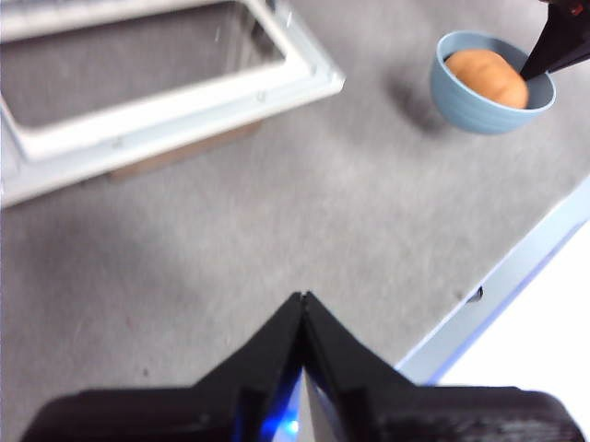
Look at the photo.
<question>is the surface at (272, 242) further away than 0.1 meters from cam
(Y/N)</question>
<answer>Y</answer>
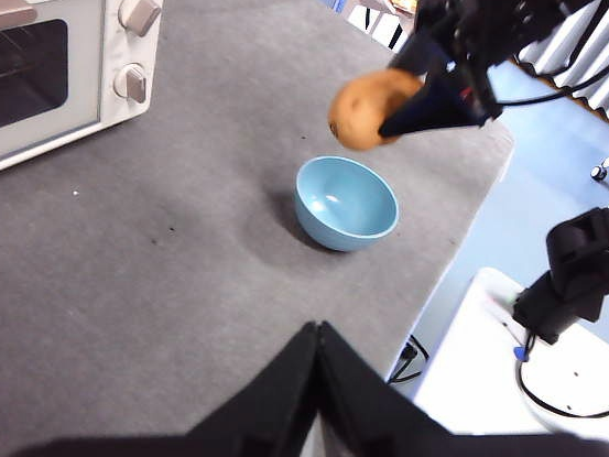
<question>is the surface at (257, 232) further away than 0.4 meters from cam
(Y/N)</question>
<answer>Y</answer>
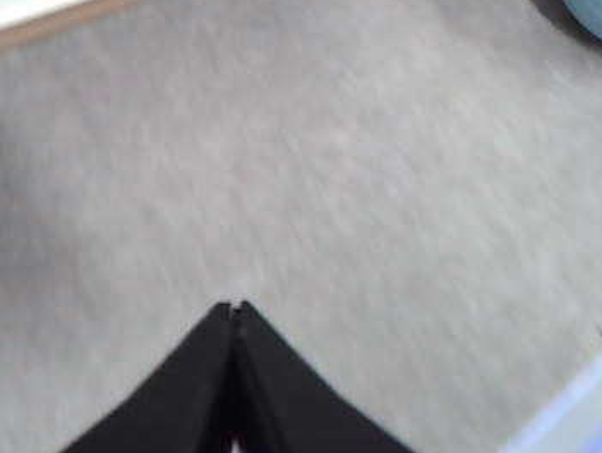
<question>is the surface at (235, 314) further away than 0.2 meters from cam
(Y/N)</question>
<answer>N</answer>
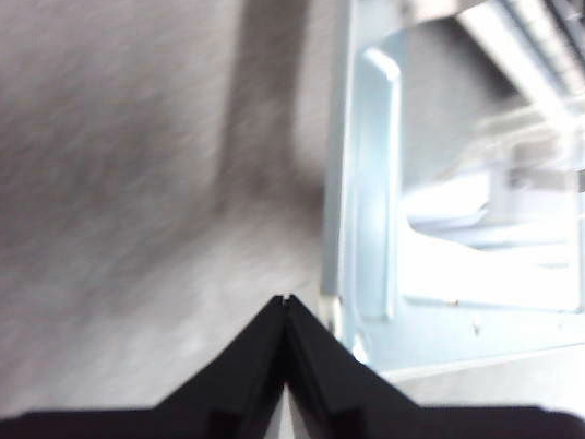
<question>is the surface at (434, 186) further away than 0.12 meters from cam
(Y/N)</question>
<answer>Y</answer>
